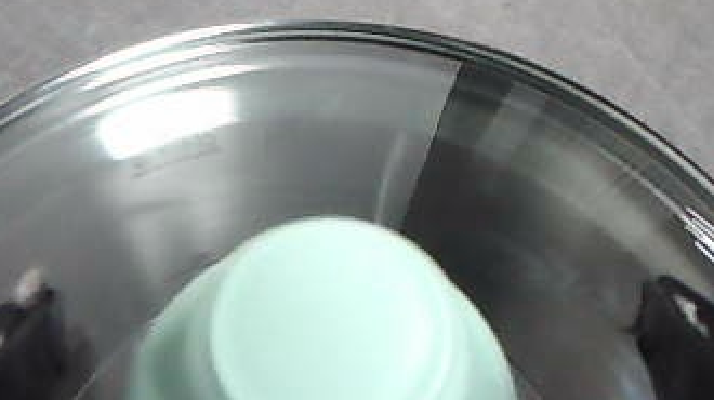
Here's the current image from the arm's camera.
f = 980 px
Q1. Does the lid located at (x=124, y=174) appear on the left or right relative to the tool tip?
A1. Left

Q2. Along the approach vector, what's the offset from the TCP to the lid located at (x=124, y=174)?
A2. Roughly 2.0 inches

